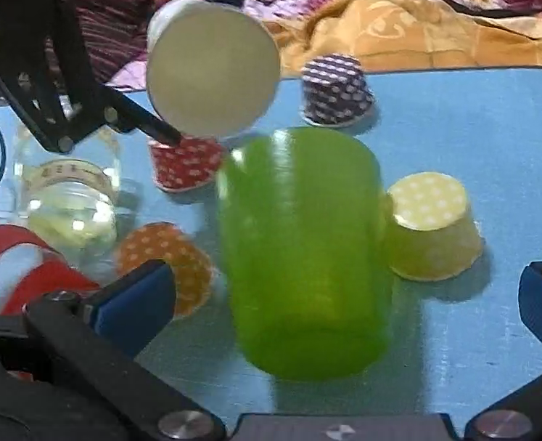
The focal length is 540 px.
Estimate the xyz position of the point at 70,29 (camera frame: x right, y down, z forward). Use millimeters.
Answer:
(-96, -84, 227)

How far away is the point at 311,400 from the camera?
0.695 ft

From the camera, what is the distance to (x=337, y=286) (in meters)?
0.18

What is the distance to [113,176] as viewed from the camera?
316 mm

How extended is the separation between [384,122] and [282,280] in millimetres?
176

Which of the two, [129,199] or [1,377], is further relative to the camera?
[129,199]

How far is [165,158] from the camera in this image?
32.2 cm

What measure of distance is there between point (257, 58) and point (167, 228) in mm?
98

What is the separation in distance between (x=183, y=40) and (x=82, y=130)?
0.07 m

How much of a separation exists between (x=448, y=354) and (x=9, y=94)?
0.22 meters

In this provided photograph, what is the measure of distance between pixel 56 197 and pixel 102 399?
0.755ft

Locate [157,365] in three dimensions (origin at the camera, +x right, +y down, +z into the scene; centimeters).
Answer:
(-5.4, 6.9, 24.4)

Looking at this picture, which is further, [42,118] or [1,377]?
[42,118]

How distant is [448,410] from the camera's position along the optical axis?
191 mm

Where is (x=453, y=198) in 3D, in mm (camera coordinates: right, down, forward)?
(81, -9, 230)

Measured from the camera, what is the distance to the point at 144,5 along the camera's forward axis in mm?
1298

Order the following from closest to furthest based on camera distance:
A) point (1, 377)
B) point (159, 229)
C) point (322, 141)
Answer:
point (1, 377) → point (322, 141) → point (159, 229)

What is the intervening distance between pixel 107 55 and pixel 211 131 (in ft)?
3.33

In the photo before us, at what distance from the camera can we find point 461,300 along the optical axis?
0.23 metres

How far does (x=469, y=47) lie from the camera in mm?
873

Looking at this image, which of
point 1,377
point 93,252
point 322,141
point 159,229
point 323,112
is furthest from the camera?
point 323,112

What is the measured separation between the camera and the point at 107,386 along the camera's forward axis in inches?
2.78

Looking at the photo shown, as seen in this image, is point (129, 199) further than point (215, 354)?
Yes
